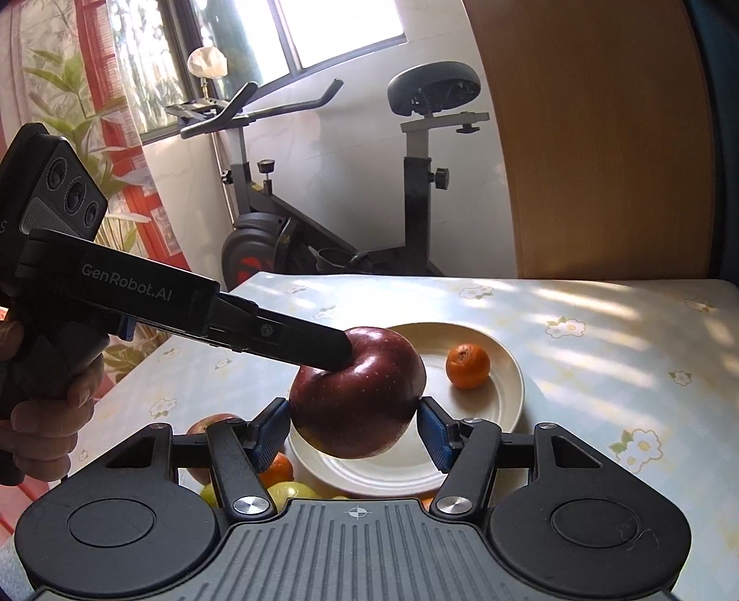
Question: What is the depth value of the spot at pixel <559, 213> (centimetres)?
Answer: about 38.2 cm

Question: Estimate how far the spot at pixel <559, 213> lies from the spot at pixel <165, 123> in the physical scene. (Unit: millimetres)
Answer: about 1584 mm

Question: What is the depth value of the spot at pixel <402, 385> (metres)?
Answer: about 0.127 m

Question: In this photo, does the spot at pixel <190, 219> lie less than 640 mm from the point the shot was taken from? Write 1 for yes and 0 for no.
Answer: 0

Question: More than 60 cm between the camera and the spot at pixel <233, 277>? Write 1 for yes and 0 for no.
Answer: 1

